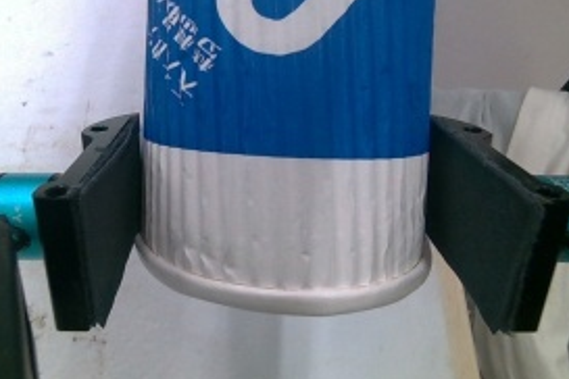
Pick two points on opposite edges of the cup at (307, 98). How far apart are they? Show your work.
Actual span ≈ 5.3 cm
Opposite edges: (147, 94), (428, 102)
Span in the image = sqrt((428 - 147)^2 + (102 - 94)^2) = 281 px
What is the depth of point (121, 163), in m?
0.088
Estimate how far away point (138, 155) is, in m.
0.098
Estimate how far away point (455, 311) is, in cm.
18.9
